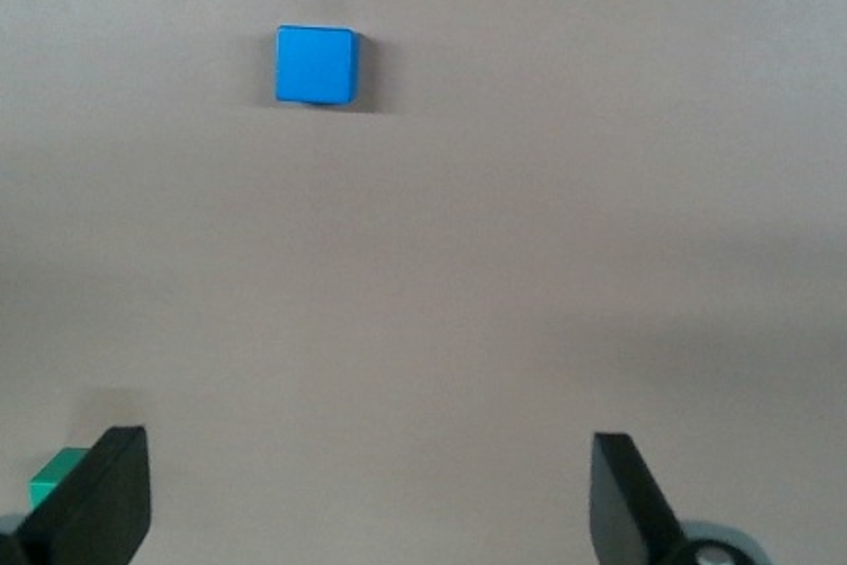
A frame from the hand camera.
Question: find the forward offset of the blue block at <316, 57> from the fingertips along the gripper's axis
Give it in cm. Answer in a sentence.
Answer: The forward distance from the fingertips along the gripper's axis to the blue block at <316, 57> is 34.0 cm.

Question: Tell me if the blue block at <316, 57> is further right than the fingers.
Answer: nope

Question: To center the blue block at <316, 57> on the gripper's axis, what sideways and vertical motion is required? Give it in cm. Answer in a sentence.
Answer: The in-plane displacement from the gripper axis to the blue block at <316, 57> amounts to 5.8 cm to the left and 9.8 cm up.

